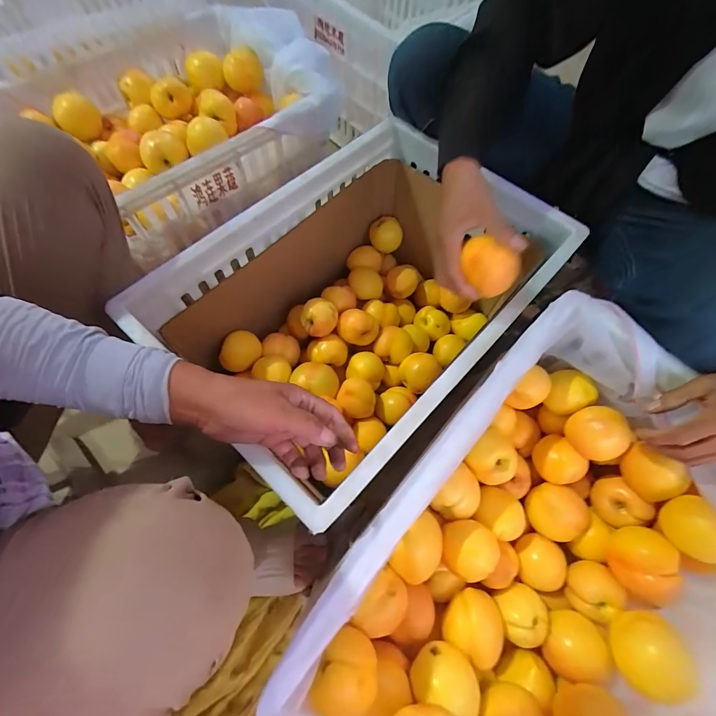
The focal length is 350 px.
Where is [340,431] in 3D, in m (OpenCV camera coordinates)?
(-0.017, 0.070, 0.334)

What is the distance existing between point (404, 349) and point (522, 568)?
13.43 inches

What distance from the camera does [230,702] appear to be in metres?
0.48

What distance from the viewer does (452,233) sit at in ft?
1.22

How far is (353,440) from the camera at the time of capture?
33.1cm

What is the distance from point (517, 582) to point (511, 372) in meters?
0.27

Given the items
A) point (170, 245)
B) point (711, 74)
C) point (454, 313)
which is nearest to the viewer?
point (711, 74)

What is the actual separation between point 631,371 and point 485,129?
1.159 ft

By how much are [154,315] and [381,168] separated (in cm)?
40.5

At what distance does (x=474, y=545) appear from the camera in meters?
0.38

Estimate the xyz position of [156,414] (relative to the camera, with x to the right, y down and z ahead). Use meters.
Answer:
(-0.162, 0.045, 0.283)

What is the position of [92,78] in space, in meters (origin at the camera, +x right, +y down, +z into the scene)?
(-0.504, -0.529, 0.669)

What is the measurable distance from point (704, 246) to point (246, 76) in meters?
0.76

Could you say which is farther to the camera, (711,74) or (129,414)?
(711,74)

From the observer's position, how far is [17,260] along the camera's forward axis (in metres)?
0.36

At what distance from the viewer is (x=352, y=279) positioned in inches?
25.44

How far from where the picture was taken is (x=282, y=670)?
0.27 m

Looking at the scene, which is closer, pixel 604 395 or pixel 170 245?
pixel 604 395

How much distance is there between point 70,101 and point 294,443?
720 mm

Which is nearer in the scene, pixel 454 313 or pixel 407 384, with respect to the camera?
pixel 407 384

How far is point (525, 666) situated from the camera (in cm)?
39.7

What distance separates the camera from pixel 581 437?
43.0 centimetres

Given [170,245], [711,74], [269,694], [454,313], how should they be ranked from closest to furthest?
[269,694]
[711,74]
[170,245]
[454,313]
